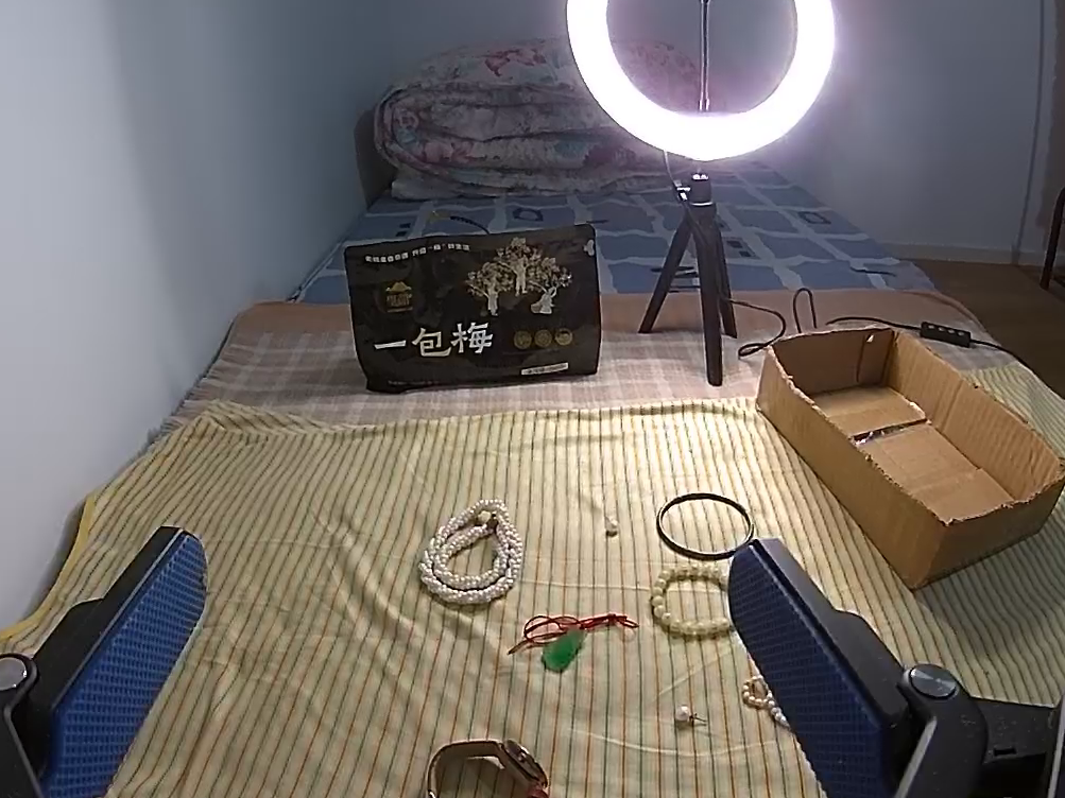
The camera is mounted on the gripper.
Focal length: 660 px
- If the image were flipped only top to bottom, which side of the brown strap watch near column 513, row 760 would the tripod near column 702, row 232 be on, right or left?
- right
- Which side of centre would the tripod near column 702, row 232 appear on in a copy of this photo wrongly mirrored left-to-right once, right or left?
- left
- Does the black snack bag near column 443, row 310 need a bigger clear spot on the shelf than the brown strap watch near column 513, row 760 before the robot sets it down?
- yes
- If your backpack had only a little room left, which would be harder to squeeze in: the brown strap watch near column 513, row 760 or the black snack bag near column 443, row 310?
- the black snack bag
